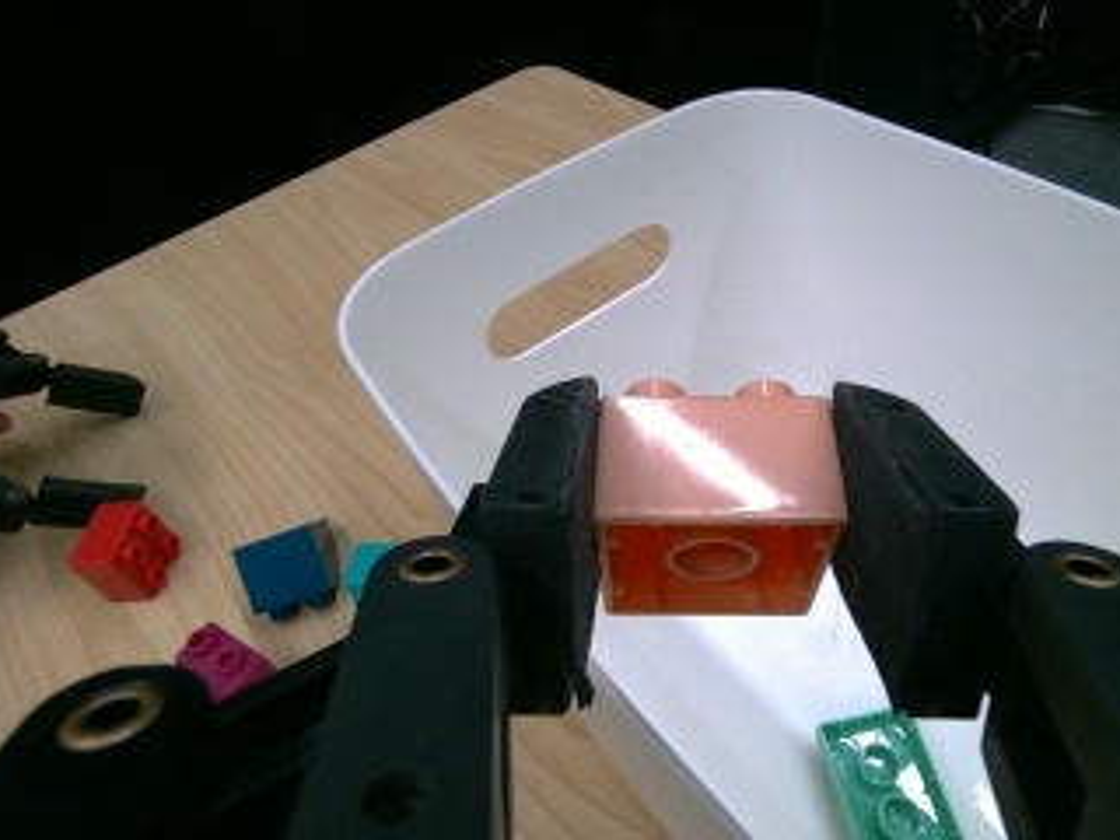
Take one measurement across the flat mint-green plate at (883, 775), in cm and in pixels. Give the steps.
Physical span ≈ 3.0 cm
Opposite edges: (842, 797), (932, 767)
Span in the image = √((932 - 842)² + (797 - 767)²) = 95 px
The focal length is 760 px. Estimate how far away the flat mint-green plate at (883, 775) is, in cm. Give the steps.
Distance from the camera = focal length × physical span / span in the image = 760 × 3.0 / 95 = 24.0 cm
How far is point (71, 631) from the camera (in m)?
0.324
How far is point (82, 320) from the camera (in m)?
0.477
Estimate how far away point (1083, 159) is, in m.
1.627
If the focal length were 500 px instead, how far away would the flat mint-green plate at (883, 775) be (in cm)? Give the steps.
Distance from the camera = focal length × physical span / span in the image = 500 × 3.0 / 95 = 15.8 cm
